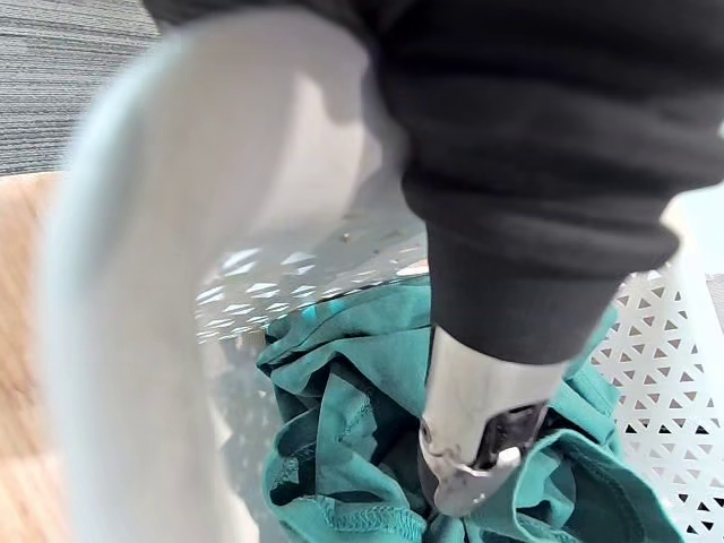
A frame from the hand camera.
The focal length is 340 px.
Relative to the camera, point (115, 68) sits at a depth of 53.0 centimetres.
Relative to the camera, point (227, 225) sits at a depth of 7.2 centimetres.
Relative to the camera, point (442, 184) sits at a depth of 5.5 centimetres.
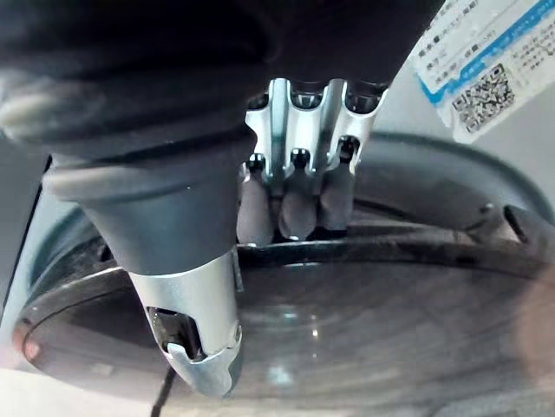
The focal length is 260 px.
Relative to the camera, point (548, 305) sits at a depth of 13.8 centimetres.
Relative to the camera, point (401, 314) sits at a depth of 14.7 centimetres.
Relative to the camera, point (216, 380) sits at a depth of 8.2 centimetres.
